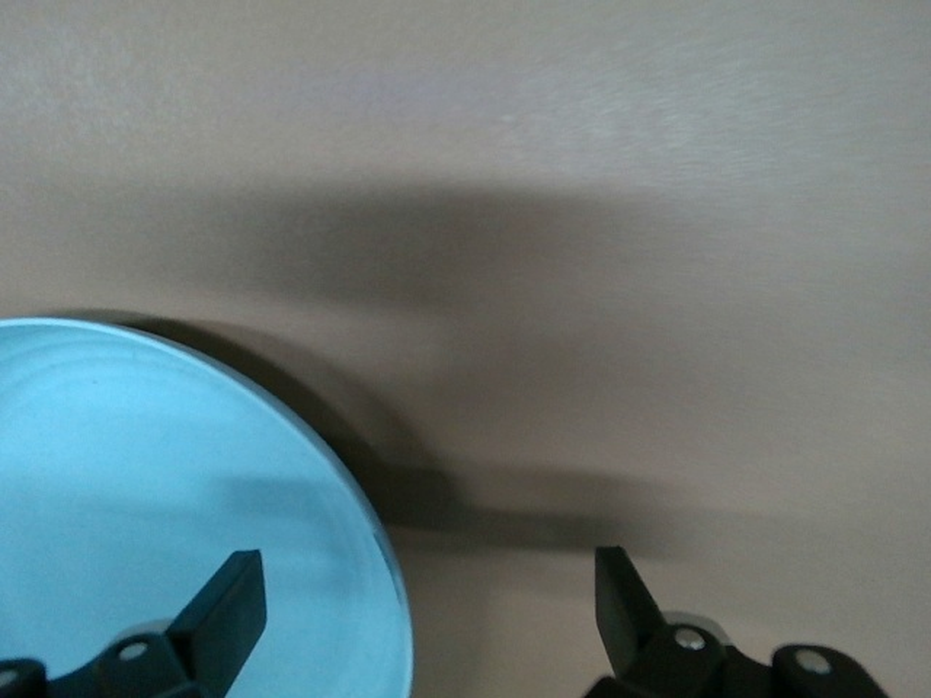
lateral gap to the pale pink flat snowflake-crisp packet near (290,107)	Not found
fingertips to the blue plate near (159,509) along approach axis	1.3 inches
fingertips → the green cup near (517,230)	Green cup not found
